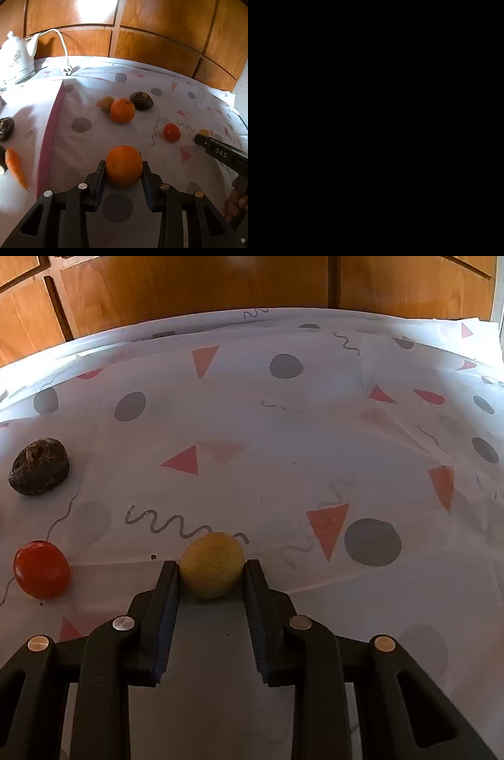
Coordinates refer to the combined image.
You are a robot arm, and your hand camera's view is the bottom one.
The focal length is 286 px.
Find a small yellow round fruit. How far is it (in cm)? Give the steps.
Pixel: (212, 564)
Opposite edges: (182, 580), (243, 550)
Size in the image = sqrt((243 - 182)^2 + (580 - 550)^2) = 68 px
Physical size ≈ 2.8 cm
Depth = focal length * physical size / size in the image = 286 * 2.8 / 68 = 11.8 cm
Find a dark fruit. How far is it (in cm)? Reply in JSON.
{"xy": [39, 467], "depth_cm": 16.5}
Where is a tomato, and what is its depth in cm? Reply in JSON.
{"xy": [42, 569], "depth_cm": 11.1}
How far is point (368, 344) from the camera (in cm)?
21.1
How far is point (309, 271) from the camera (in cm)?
28.3
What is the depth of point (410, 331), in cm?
28.5
